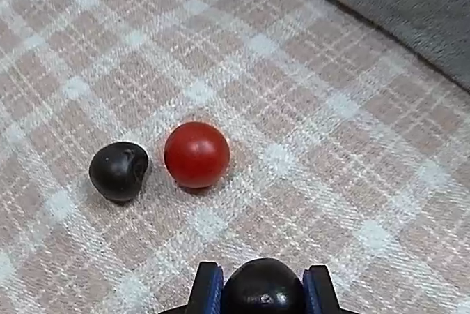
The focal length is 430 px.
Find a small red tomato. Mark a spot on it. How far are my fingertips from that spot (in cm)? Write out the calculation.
Where the fingertips would meet: at (261, 286), depth ≈ 12.9 cm
Small red tomato: at (198, 154), depth ≈ 15.7 cm
Forward = object depth - fingertip depth = 15.7 - 12.9 = 2.8 cm
Right of the fingertips ≈ -2.3 cm
Down from the fingertips ≈ -4.1 cm
Straight-line distance = √(forward² + right² + down²) = √(2.8² + (-2.3)² + (-4.1)²) = 5.5 cm
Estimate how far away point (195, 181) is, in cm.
16.1
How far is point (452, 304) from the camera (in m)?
0.148
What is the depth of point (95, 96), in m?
0.194
